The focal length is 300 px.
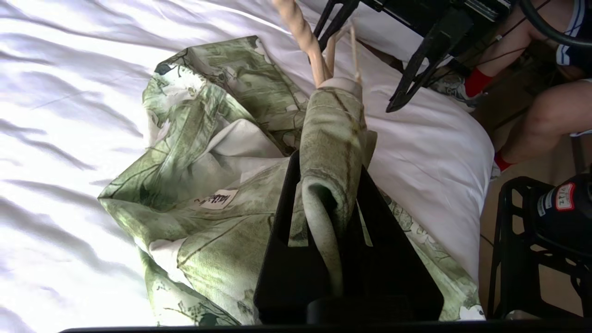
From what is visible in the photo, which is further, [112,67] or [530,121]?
[530,121]

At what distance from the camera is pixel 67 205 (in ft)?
0.973

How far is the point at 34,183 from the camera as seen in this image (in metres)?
0.296

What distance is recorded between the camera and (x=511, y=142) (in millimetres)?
1040

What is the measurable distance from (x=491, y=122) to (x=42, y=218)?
1.622 m

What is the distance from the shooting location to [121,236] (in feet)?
0.976

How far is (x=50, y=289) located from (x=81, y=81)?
22.3 centimetres

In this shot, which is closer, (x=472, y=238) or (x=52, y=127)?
(x=52, y=127)

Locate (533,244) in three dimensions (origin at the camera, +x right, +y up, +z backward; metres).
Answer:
(0.338, -0.108, -0.428)

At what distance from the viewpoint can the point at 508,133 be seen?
1168mm

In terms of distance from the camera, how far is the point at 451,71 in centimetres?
141.5

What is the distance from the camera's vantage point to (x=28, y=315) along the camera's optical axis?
25.6cm

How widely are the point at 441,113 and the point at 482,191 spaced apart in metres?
0.142

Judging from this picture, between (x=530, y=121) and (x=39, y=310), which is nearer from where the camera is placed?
(x=39, y=310)

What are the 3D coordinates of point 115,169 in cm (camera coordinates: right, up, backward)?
(-19.8, 0.0, -32.4)

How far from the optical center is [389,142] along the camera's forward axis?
17.04 inches

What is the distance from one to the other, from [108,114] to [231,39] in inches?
8.36

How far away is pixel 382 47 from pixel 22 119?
99.1 centimetres

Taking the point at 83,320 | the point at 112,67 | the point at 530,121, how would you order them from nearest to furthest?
the point at 83,320
the point at 112,67
the point at 530,121

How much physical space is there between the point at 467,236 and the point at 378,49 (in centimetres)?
80.9

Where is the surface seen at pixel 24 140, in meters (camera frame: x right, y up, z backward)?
(-0.281, 0.029, -0.304)

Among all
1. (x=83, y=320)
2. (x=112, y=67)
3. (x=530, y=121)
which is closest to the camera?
(x=83, y=320)

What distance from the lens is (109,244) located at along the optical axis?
29.0cm
